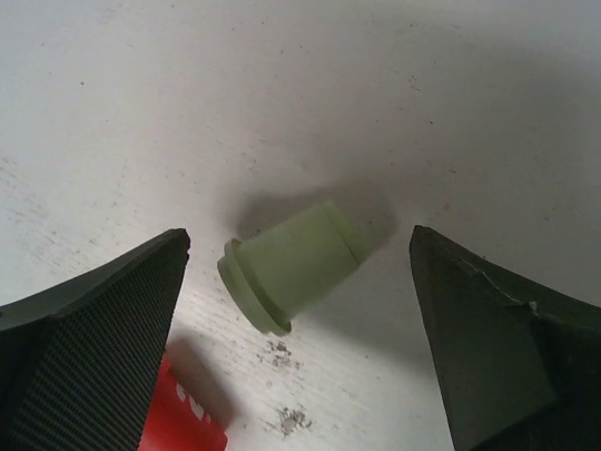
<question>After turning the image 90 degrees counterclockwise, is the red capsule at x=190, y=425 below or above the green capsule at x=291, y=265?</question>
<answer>Below.</answer>
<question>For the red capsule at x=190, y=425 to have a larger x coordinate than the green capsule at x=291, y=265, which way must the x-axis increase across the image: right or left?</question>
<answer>Left.</answer>
